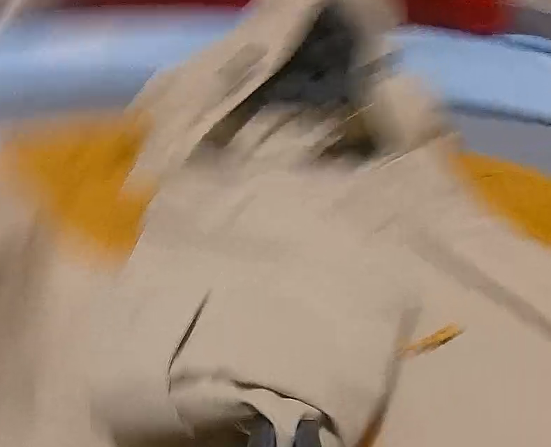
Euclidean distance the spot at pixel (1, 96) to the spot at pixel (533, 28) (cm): 81.4
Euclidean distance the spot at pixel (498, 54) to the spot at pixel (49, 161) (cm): 50.3
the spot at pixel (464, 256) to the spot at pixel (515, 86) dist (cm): 32.9
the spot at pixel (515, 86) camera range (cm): 52.8
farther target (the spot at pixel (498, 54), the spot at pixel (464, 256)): spot at pixel (498, 54)
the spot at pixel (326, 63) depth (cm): 45.3
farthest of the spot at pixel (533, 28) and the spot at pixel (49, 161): spot at pixel (533, 28)
